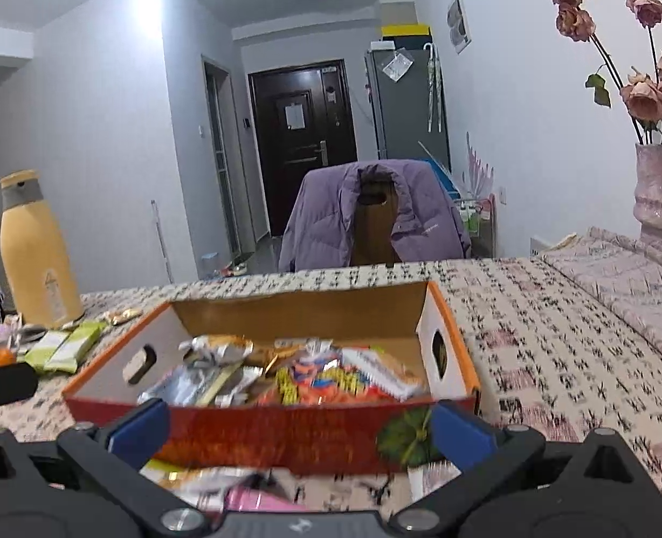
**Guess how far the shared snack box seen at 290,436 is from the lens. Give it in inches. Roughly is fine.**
The shared snack box seen at 290,436 is at a depth of 10 inches.

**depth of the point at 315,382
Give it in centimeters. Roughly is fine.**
From where the picture was taken, the point at 315,382 is about 28 centimeters away.

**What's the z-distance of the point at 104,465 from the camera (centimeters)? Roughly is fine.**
The camera sees the point at 104,465 at a depth of 6 centimeters.

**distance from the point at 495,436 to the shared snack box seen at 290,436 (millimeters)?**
The actual distance between the point at 495,436 and the shared snack box seen at 290,436 is close to 185 millimeters.

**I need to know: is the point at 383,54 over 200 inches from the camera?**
nope

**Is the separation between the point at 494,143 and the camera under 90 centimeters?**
nope

